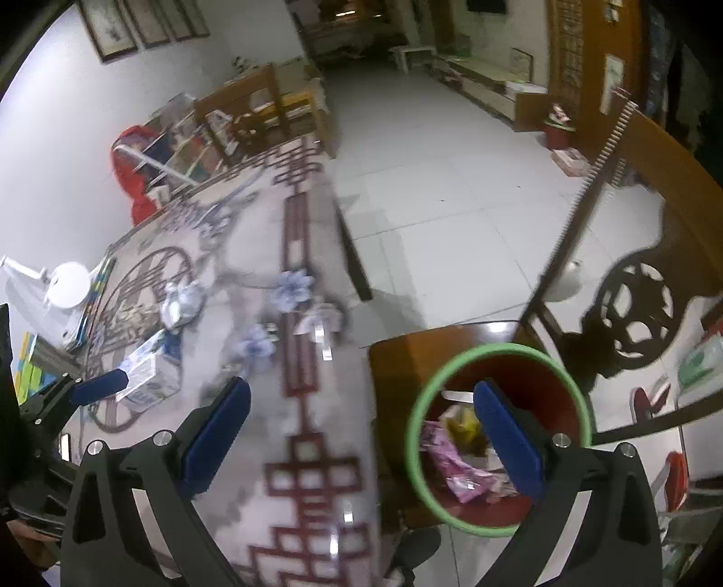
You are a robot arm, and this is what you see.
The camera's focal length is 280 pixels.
The distance between the lens and the small box at x=149, y=375 is 278 mm.
Seen from the camera, of the wooden chair at x=397, y=361 and the green-rimmed red bin at x=553, y=395 the further one is the wooden chair.
In camera coordinates, the spot at pixel x=435, y=370 has a depth of 577 mm.
Comparing the spot at pixel x=360, y=200 and the spot at pixel x=370, y=324, the more distant object is the spot at pixel x=360, y=200.
